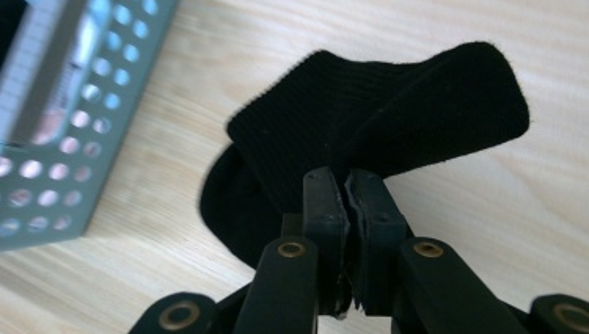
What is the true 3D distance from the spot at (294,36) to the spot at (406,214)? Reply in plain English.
About 4.8 inches apart.
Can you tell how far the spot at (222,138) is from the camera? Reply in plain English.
That's 8.2 inches.
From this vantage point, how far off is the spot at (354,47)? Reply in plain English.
7.8 inches.
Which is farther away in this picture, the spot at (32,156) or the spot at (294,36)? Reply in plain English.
That's the spot at (294,36).
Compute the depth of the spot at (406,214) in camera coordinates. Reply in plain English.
7.2 inches or so.
